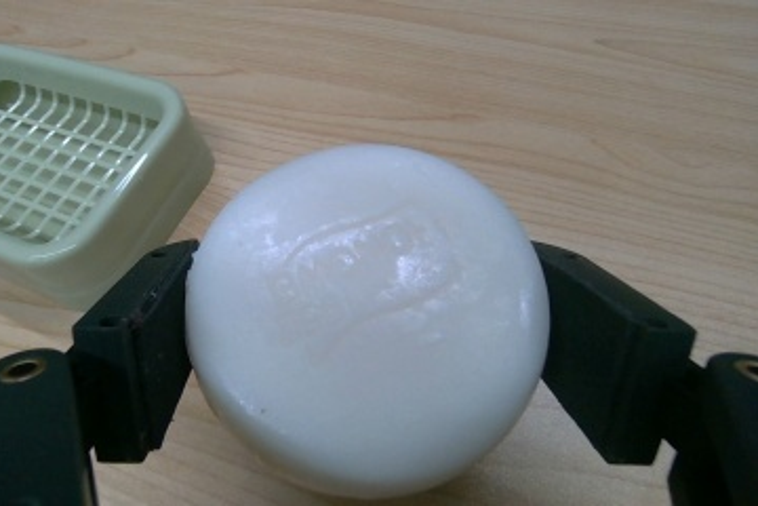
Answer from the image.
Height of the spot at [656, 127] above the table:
0cm
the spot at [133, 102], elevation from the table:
3cm
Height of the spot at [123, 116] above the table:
2cm
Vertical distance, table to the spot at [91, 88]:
3cm
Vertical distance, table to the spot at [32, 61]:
3cm
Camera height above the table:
14cm
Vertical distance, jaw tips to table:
4cm
